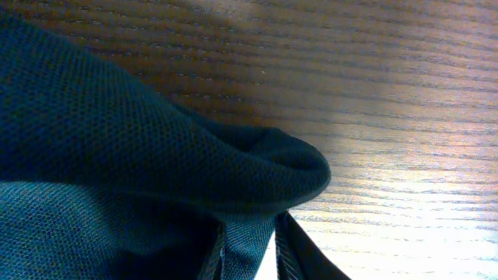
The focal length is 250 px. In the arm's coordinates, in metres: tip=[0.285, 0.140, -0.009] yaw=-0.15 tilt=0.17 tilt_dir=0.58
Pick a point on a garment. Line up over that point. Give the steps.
Garment: at (148, 189)
Spot straight below the gripper: (246, 231)
Error right in the picture ≈ -0.028 m
Error up in the picture ≈ 0.029 m
Picture right, in the arm's axes = (cos(yaw), sin(yaw)) = (cos(-0.15), sin(-0.15)) = (0.989, -0.149)
Picture up, in the arm's axes = (-sin(yaw), cos(yaw)) = (0.149, 0.989)
Move = error right · picture right + error up · picture up = -0.028 · (0.989, -0.149) + 0.029 · (0.149, 0.989) = (-0.023, 0.033) m
New position = tip + move = (0.285, 0.140) + (-0.023, 0.033) = (0.262, 0.173) m
Length of the move = √((-0.023)² + 0.033²) = 0.040 m
Already lined up (within 0.02 m)? 0.040 ≥ 0.02, so no
